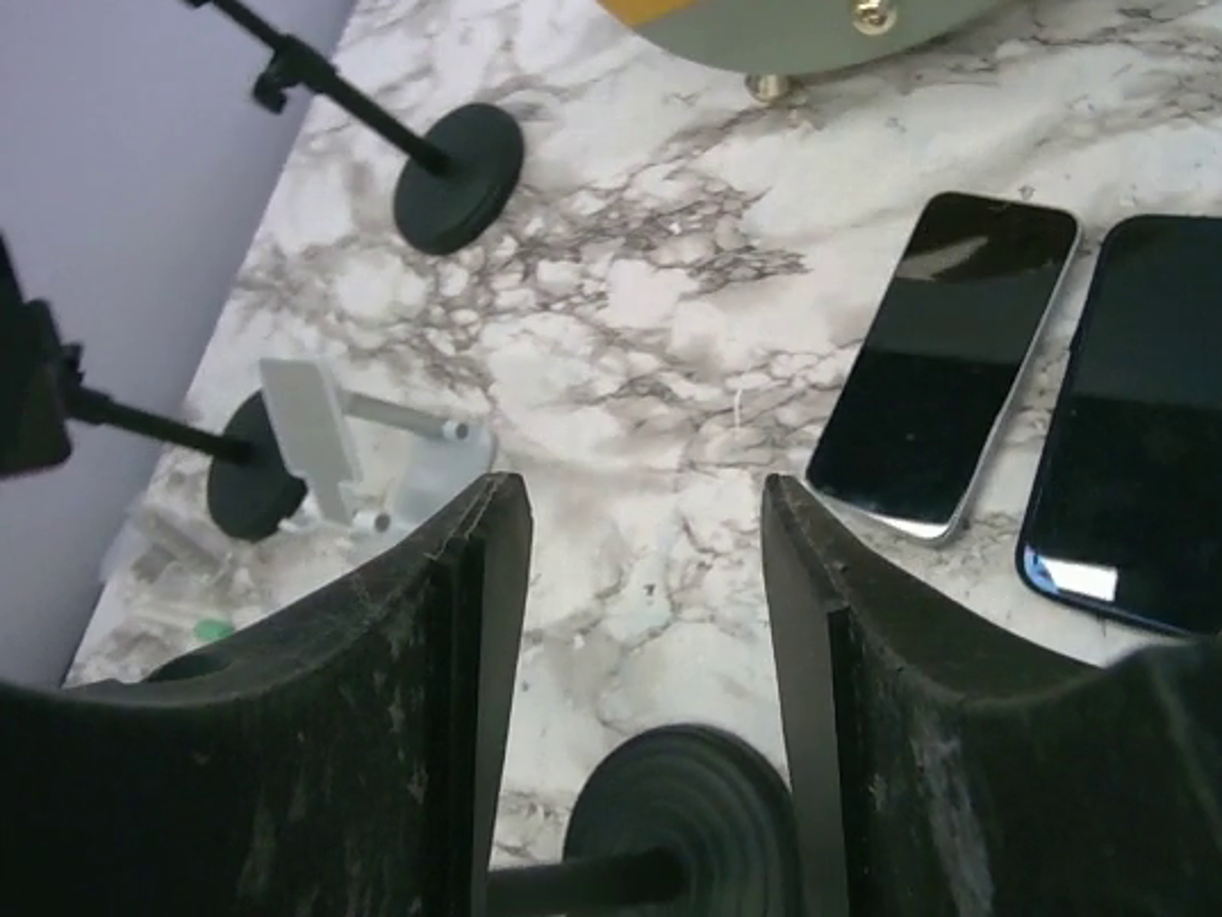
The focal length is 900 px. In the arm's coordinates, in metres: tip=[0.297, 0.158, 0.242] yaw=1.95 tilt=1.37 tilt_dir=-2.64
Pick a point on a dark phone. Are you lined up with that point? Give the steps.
Dark phone: at (3, 424)
Spot straight below the gripper: (1006, 670)
Offset right in the picture ≈ -0.424 m
Offset up in the picture ≈ 0.136 m
Picture right, in the arm's axes = (cos(yaw), sin(yaw)) = (cos(1.95), sin(1.95)) = (-0.370, 0.929)
Picture up, in the arm's axes = (-sin(yaw), cos(yaw)) = (-0.929, -0.370)
Move = offset right × picture right + offset up × picture up = -0.424 × (-0.370, 0.929) + 0.136 × (-0.929, -0.370) = (0.031, -0.444) m
Goal = tip + move = (0.297, 0.158) + (0.031, -0.444) = (0.328, -0.286) m
Distance to move = √(0.031² + (-0.444)²) = 0.445 m
Lined up (within 0.02 m)? 0.445 ≥ 0.02, so no
